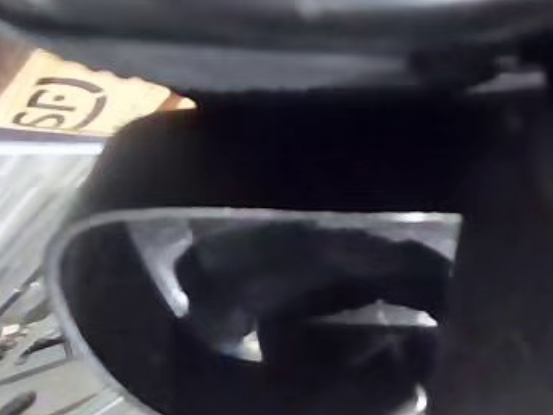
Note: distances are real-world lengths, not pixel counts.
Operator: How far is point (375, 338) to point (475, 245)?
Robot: The distance is about 9.7 cm.
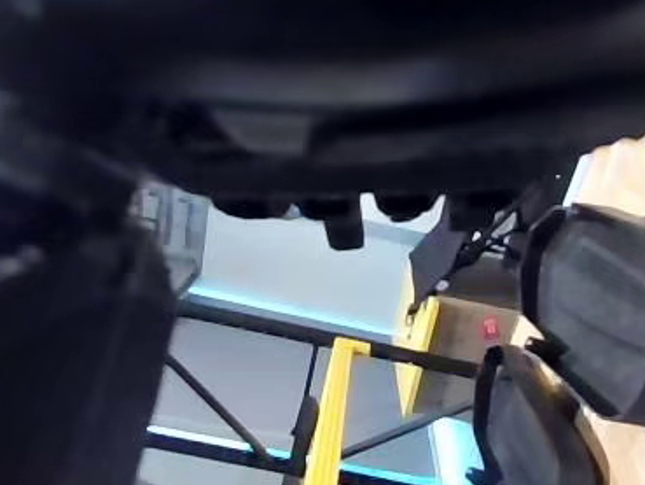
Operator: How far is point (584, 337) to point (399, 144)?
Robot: The distance is about 42.0 cm.
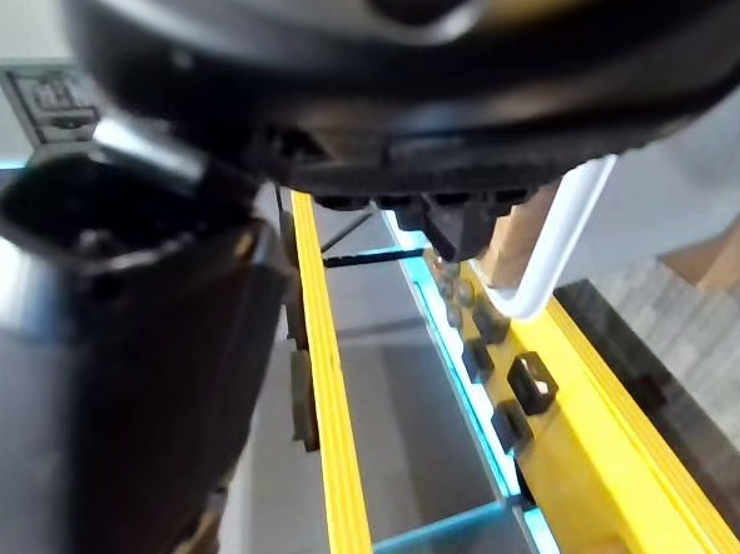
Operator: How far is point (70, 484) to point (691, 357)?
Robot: The distance is about 97.9 cm.
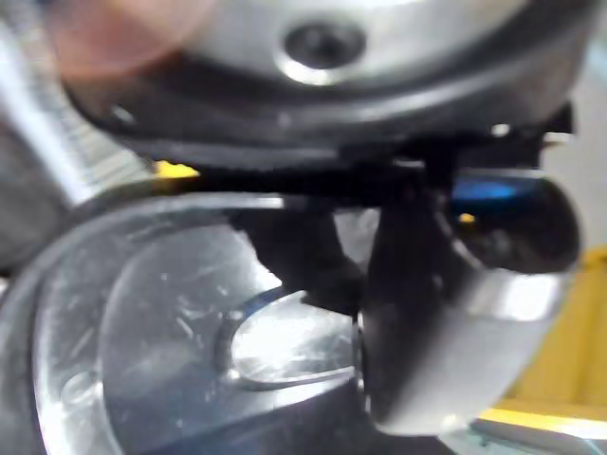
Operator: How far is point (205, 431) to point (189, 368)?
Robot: The distance is about 4.3 cm.
